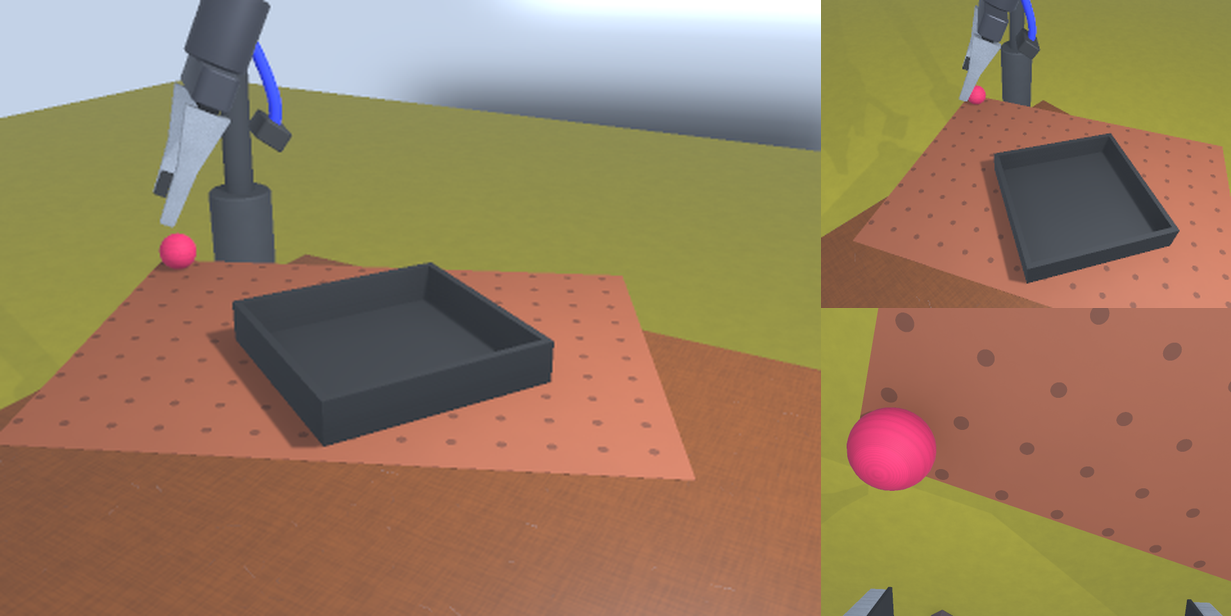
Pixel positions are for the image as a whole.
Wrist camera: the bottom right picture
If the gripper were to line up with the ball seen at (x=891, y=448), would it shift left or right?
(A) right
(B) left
B
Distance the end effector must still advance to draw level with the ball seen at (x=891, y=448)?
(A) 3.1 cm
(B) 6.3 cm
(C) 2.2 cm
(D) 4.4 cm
D
